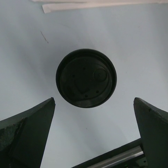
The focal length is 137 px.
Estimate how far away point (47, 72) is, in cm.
28.4
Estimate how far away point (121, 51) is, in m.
0.278
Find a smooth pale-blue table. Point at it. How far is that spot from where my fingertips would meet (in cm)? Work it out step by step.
Where the fingertips would meet: at (93, 101), depth: about 14.9 cm
Smooth pale-blue table: at (164, 52), depth: about 28.2 cm
Ahead = object depth - fingertip depth = 28.2 - 14.9 = 13.3 cm
Right of the fingertips: about 14.5 cm
Down from the fingertips: about -8.5 cm
Straight-line distance = sqrt(ahead^2 + right^2 + down^2) = sqrt(13.3^2 + 14.5^2 + (-8.5)^2) = 21.4 cm
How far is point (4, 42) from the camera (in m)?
0.262
